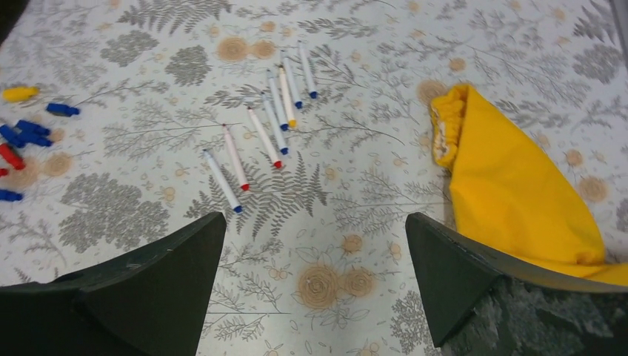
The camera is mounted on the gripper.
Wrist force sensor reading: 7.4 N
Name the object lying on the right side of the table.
a yellow cloth
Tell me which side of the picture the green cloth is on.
The cloth is yellow, and it's on the right.
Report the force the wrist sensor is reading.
The wrist force sensor is reading 7.4 N.
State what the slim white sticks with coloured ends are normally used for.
drawing or colouring
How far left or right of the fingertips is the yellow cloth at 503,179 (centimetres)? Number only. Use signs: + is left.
-18.9
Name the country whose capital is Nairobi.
Kenya
